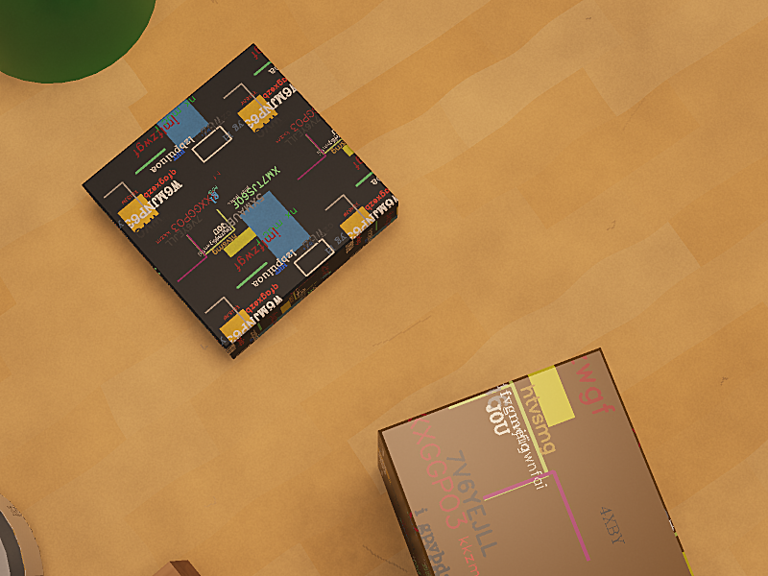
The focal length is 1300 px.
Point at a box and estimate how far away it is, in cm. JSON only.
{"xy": [243, 200], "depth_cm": 49.2}
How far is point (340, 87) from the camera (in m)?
0.531
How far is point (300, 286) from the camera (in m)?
0.488
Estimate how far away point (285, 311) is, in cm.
50.6
